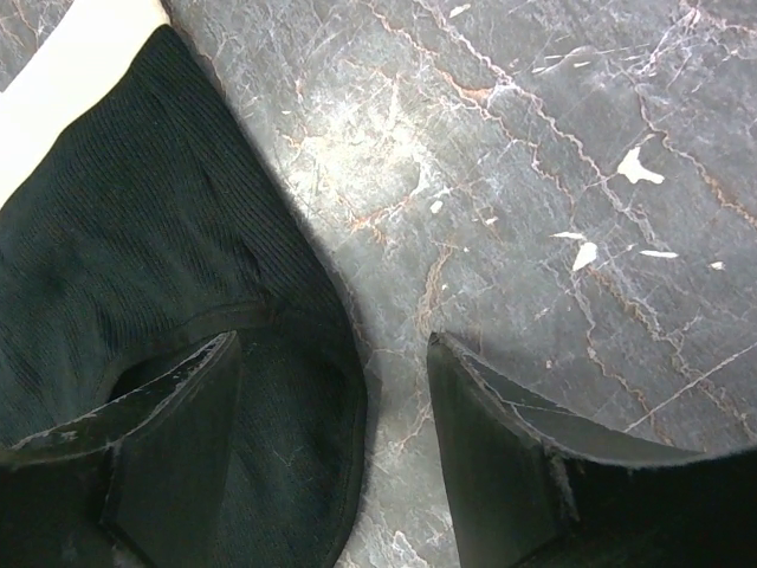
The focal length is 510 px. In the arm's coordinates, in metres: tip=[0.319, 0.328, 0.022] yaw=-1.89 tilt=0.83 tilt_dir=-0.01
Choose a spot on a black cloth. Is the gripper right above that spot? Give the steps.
Black cloth: pixel (141, 255)
Going straight down, the gripper lands at: (346, 335)
Error right in the image ≈ -0.077 m
Error up in the image ≈ 0.024 m
Image right, in the arm's axes = (cos(yaw), sin(yaw)) = (cos(-1.89), sin(-1.89)) = (-0.314, -0.949)
Image up, in the arm's axes = (-sin(yaw), cos(yaw)) = (0.949, -0.314)
Move = error right · image right + error up · image up = -0.077 · (-0.314, -0.949) + 0.024 · (0.949, -0.314) = (0.047, 0.066) m
Target = tip + move = (0.319, 0.328) + (0.047, 0.066) = (0.366, 0.394) m
Length of the move = √(0.047² + 0.066²) = 0.081 m
Lined up (within 0.02 m)? 0.081 ≥ 0.02, so no
